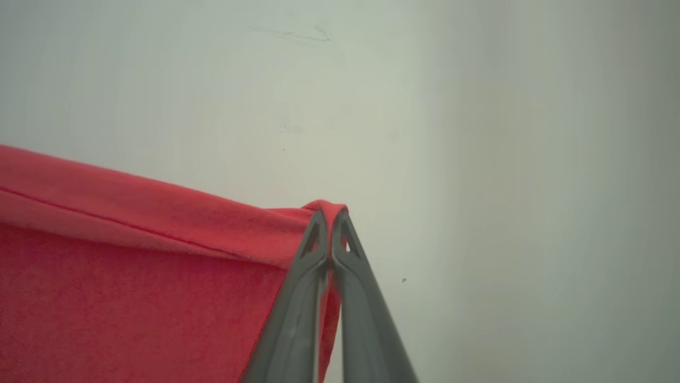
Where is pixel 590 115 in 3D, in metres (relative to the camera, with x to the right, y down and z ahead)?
(0.390, -0.149, 0.390)

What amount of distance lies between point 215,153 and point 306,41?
0.18 meters

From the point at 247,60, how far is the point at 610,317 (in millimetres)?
701

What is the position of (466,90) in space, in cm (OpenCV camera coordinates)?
(18.0, -17.2, 37.0)

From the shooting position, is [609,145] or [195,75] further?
[609,145]

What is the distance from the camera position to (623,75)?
0.39 meters

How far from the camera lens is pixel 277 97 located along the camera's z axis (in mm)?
316

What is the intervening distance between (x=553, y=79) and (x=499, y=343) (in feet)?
1.38

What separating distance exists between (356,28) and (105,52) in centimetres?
31.5

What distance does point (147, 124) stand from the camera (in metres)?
0.31

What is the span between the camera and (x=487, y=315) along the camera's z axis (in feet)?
1.33

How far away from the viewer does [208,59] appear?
0.30 m

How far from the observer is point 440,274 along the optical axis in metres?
0.39

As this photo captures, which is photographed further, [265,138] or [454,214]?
[454,214]

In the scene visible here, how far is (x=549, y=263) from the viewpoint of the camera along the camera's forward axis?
16.14 inches

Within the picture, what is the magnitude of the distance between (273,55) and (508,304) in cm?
49.6

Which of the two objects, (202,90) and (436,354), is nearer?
(202,90)

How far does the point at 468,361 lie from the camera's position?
407 millimetres

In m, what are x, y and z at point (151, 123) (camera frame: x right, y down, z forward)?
(-0.233, -0.106, 0.312)

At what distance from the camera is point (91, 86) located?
30.7 cm

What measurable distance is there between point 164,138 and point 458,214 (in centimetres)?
40.9
